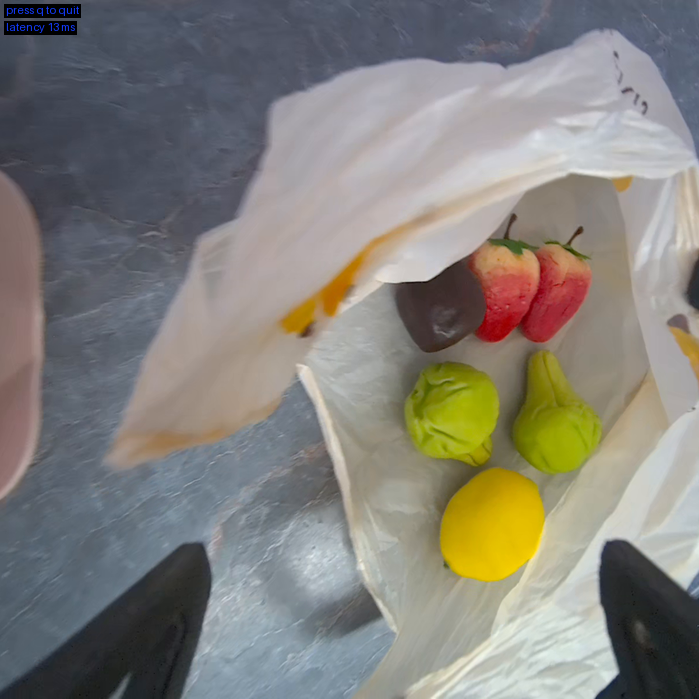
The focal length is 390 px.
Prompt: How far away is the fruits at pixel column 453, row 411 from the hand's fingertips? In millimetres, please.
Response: 167 millimeters.

